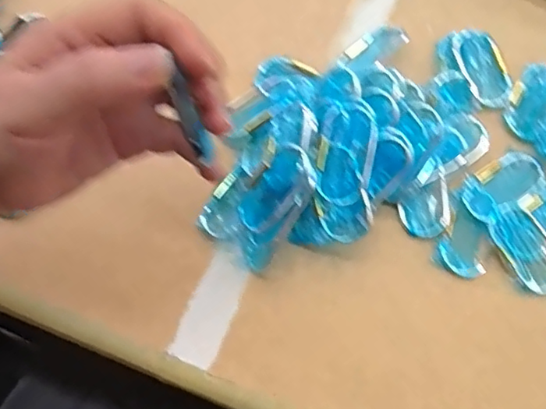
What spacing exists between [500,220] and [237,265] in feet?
0.546

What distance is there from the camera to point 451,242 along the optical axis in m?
0.338

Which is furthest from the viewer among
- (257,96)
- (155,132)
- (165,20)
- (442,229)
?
(257,96)

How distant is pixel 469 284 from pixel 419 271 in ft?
0.105

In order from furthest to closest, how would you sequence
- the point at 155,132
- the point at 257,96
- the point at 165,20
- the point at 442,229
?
the point at 257,96
the point at 442,229
the point at 155,132
the point at 165,20

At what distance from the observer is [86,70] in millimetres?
244

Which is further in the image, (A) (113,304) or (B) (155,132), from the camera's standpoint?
(A) (113,304)

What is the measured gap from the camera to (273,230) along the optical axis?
1.092ft

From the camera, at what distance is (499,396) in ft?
1.005

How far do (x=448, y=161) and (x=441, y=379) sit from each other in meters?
0.133

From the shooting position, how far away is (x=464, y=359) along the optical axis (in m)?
0.312

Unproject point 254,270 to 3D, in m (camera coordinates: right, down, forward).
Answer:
(-0.010, 0.041, 0.344)

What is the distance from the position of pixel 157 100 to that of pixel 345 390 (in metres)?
0.192

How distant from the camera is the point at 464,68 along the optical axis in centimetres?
37.5

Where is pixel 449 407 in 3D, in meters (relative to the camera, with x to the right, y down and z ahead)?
(0.101, 0.116, 0.304)

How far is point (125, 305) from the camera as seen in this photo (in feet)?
1.164

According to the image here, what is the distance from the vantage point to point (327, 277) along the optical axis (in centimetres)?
33.9

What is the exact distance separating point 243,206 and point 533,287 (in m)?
0.184

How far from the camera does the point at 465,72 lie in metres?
0.374

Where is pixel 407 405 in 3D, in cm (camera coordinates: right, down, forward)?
(7.7, 11.5, 30.7)

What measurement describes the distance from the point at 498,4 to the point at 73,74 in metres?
0.302

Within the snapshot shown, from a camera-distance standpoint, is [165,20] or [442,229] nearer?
[165,20]

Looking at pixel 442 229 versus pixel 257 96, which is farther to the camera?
pixel 257 96
